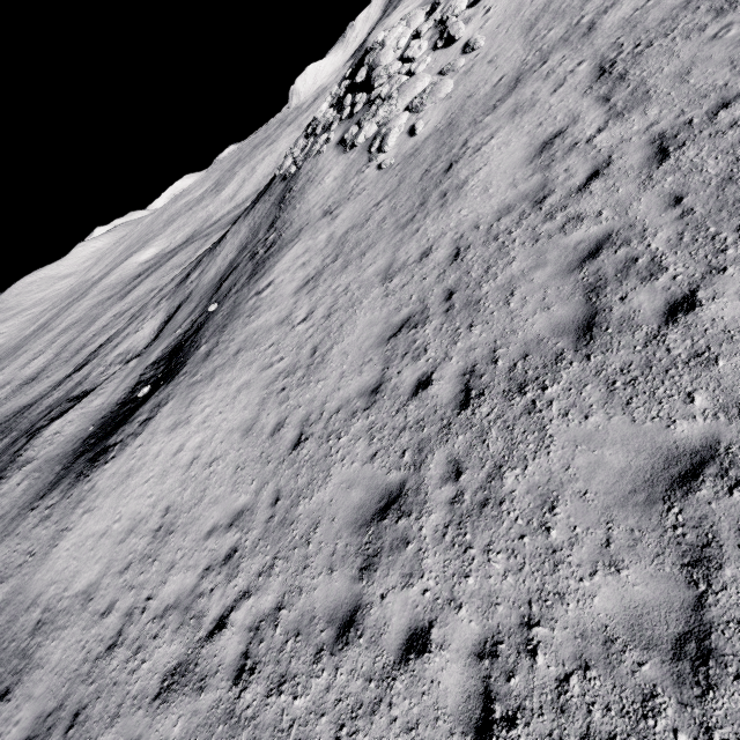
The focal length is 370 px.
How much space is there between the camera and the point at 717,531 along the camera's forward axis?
150 inches

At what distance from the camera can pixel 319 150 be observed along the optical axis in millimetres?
20172

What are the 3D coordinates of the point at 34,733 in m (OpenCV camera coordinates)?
(-7.02, 7.61, 7.74)

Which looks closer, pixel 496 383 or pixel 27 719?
pixel 496 383

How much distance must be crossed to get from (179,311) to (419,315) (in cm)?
2218

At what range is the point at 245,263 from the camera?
65.0 feet

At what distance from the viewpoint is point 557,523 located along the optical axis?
466cm

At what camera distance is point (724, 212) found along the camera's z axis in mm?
5625

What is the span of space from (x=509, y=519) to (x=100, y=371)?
1324 inches

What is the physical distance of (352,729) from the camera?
15.5ft

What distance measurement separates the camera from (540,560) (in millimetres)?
4559

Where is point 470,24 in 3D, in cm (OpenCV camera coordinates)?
(407, -1405, 1506)

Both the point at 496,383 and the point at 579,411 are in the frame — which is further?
the point at 496,383

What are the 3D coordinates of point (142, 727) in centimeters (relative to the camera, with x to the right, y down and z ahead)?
(-398, 627, 648)

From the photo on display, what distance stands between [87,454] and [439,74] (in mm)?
21199

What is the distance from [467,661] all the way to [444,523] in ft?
5.35

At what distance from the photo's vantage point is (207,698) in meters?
6.16

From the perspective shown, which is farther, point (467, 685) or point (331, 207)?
point (331, 207)

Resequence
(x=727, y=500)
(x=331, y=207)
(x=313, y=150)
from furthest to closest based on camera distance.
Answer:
(x=313, y=150) → (x=331, y=207) → (x=727, y=500)

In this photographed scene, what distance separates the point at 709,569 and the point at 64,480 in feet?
64.0

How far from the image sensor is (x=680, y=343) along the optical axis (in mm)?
4977

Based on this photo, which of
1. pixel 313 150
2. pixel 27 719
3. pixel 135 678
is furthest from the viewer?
pixel 313 150

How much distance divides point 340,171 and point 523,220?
11858 mm
